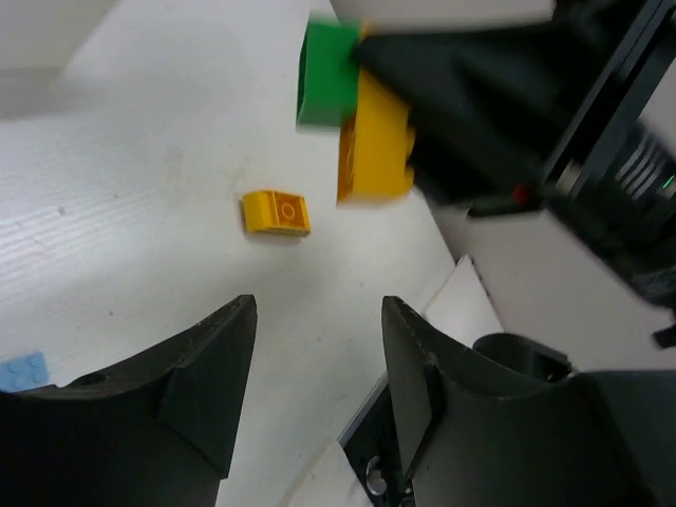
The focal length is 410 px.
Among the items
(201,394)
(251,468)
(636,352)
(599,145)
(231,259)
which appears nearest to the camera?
(201,394)

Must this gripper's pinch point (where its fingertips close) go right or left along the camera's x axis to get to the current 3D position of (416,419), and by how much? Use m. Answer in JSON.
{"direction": "right", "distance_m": 0.023}

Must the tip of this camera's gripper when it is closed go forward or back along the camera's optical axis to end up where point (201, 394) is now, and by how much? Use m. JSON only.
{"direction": "back", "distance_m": 0.058}

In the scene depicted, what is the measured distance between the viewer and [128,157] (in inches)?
10.63

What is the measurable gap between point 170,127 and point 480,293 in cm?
49.8

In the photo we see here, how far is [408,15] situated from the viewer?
1.792 feet

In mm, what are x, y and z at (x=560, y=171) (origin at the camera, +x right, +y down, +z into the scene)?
(85, -34, 158)

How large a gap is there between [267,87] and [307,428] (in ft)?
1.021

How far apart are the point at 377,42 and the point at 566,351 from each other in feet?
2.028

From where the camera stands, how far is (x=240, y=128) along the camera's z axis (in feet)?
1.165

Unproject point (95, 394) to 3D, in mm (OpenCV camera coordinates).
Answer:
(-37, 20, 61)

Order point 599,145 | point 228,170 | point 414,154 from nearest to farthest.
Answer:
point 599,145 → point 414,154 → point 228,170

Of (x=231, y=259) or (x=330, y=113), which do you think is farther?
(x=231, y=259)

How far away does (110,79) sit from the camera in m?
0.276

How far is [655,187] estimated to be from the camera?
7.09 inches

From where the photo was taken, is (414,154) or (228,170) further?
(228,170)

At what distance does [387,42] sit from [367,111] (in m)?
0.025

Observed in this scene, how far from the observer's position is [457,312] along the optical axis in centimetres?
56.0

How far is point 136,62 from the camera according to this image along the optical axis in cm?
29.5

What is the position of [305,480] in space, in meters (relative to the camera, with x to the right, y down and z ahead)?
(-0.025, 0.159, 0.297)

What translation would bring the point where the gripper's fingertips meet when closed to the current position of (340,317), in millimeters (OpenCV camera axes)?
(6, 37, 232)

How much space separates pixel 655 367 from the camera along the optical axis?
0.567 metres

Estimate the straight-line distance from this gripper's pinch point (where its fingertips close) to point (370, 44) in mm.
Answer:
96

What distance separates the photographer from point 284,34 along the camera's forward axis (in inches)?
17.62

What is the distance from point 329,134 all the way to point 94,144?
0.831 ft

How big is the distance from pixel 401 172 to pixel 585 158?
69 millimetres

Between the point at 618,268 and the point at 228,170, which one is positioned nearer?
the point at 618,268
